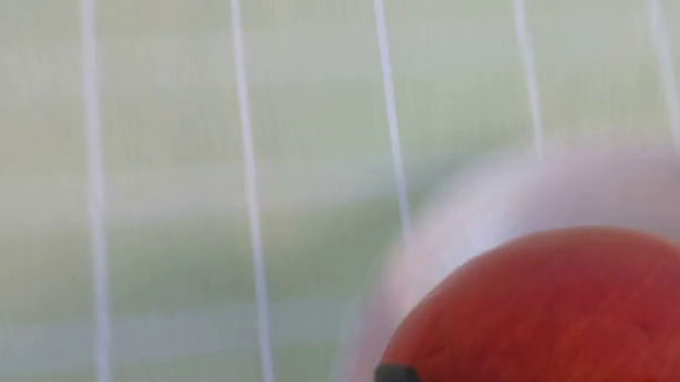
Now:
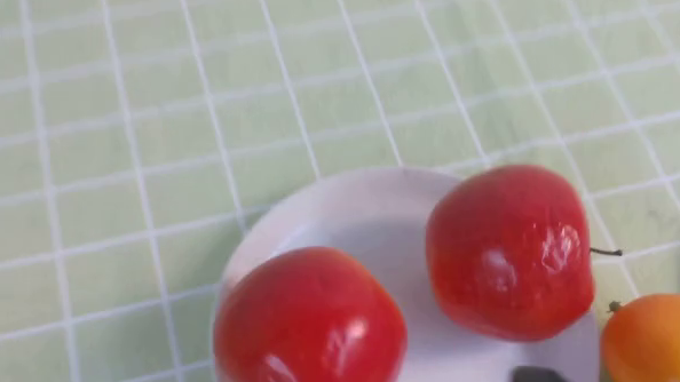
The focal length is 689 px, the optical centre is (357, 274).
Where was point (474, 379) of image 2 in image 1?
out of view
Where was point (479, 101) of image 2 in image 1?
out of view
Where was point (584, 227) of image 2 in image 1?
out of view
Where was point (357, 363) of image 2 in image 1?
out of view
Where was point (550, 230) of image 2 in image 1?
out of view
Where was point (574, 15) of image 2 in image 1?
out of view
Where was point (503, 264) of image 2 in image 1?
out of view
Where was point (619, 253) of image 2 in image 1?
out of view
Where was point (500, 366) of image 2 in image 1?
out of view
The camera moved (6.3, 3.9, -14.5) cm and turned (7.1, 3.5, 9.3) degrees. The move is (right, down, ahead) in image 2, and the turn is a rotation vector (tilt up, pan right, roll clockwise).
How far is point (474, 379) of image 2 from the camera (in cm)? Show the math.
In image 1: out of view, so can't triangulate
Estimated depth ≈ 34.2 cm
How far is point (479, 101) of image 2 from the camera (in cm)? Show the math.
In image 1: out of view, so can't triangulate
Estimated depth ≈ 42.1 cm
